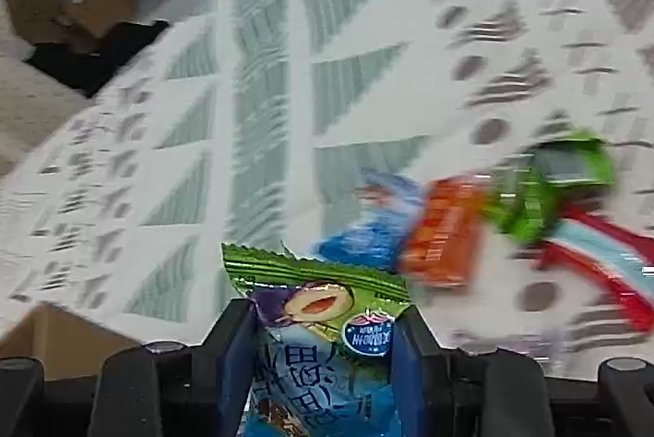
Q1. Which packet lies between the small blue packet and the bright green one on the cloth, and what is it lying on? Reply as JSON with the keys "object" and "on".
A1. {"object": "orange packet", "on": "patterned cloth"}

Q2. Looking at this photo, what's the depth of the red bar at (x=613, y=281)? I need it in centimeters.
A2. The red bar at (x=613, y=281) sits about 23.5 cm away.

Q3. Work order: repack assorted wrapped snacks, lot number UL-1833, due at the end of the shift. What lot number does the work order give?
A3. UL-1833

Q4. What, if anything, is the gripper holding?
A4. A green and blue snack packet

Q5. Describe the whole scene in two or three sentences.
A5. A gripper is in the foreground above a pale cloth printed with green triangles and brownish shapes. Several small, shiny wrapped packets in blue, orange, green and red lie on the cloth. Part of a cardboard box shows at the lower left, and there is something dark at the upper left.

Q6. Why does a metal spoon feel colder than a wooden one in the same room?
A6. Metal conducts heat away from your hand faster than wood does.

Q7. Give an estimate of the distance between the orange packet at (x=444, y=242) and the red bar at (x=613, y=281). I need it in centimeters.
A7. The distance is about 7.9 cm.

